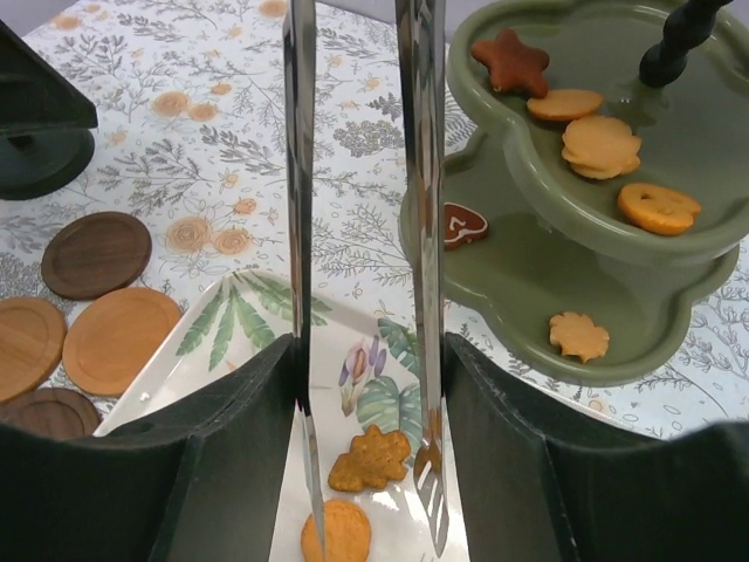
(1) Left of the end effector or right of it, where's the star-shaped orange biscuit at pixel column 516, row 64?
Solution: Right
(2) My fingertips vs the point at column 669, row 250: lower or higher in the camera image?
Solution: Lower
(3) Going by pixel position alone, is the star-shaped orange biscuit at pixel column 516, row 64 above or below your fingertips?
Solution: Above
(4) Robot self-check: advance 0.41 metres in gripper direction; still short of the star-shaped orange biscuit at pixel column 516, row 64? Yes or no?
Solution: No
